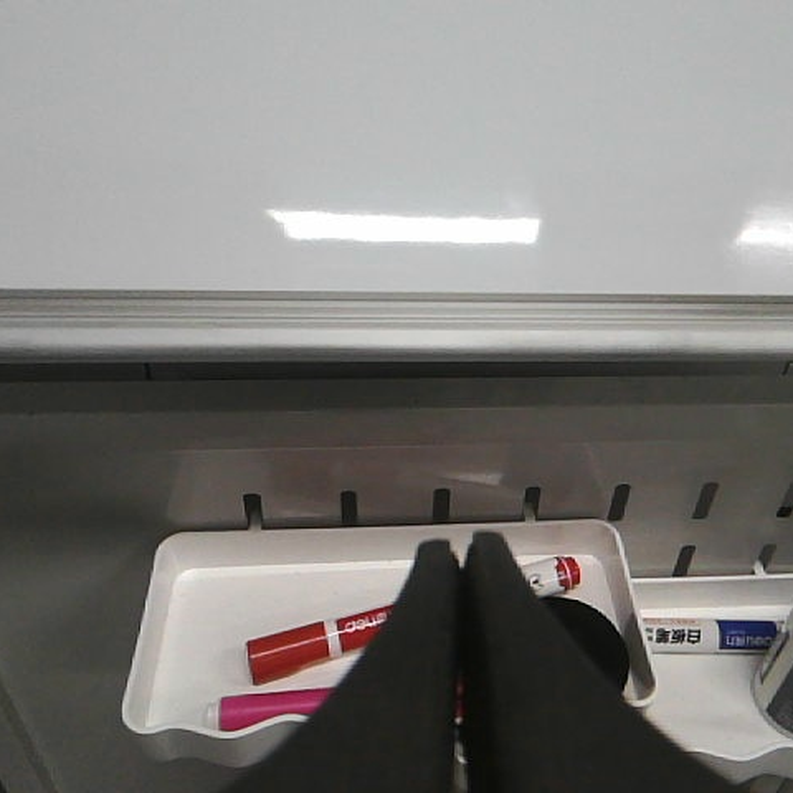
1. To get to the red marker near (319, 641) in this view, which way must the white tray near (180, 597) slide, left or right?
Right.
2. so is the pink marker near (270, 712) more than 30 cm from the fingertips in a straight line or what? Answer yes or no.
No.
